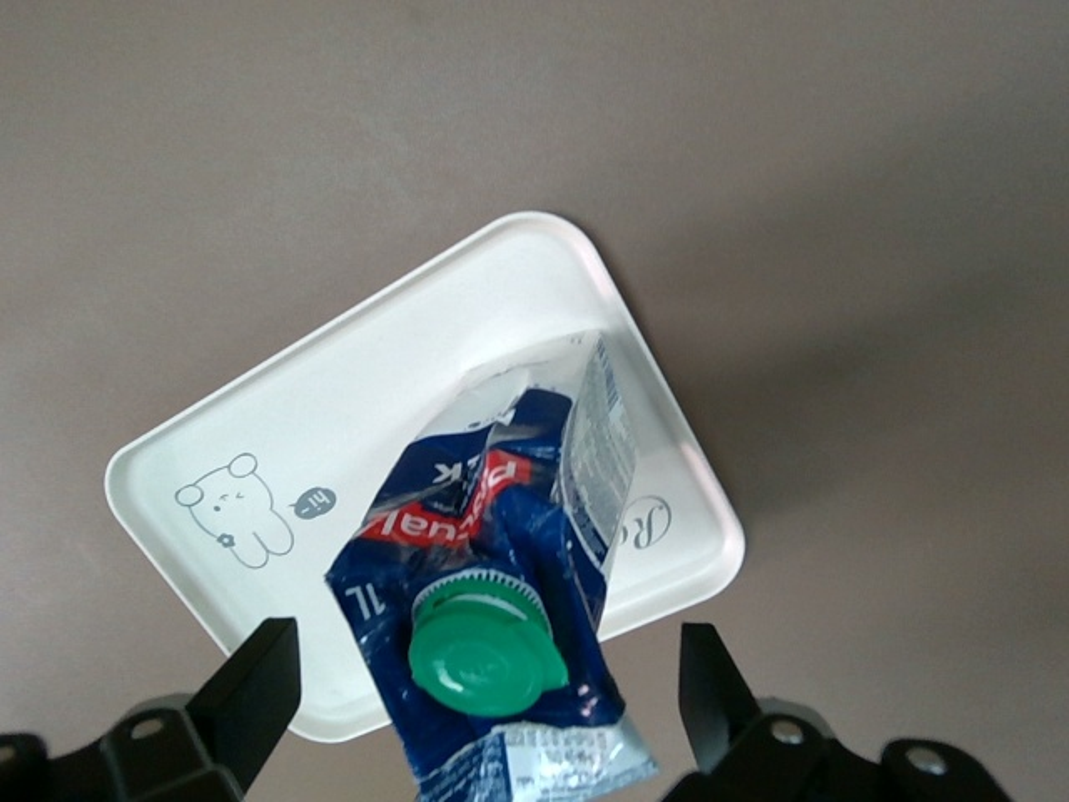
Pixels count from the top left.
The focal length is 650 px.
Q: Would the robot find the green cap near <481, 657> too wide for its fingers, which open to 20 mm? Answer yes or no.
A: Yes
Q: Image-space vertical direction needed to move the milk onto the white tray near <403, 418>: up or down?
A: up
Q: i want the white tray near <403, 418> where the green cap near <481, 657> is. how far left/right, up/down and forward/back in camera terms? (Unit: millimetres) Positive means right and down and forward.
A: 58, 45, -200
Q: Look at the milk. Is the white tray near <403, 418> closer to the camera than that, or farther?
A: farther
